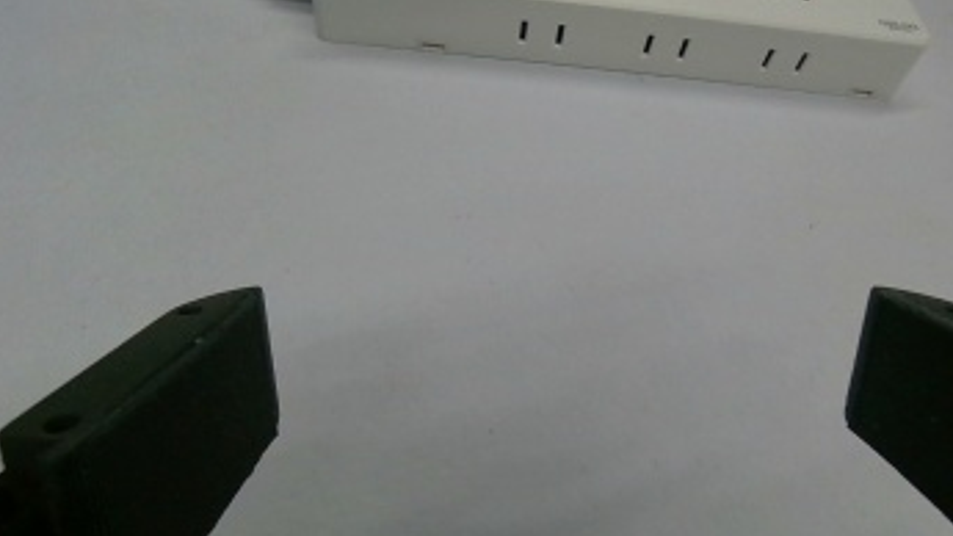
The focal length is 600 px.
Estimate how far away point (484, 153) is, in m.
0.186
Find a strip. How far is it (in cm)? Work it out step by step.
Position in the image: (628, 26)
Endpoints: (319, 35), (926, 35)
Span in pixels = 926 − 319 = 607 px
Actual span ≈ 21.1 cm
Depth = focal length × actual span ÷ span in pixels = 600 × 21.1 ÷ 607 = 20.9 cm
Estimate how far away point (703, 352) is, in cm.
15.7
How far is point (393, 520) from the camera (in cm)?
12.6
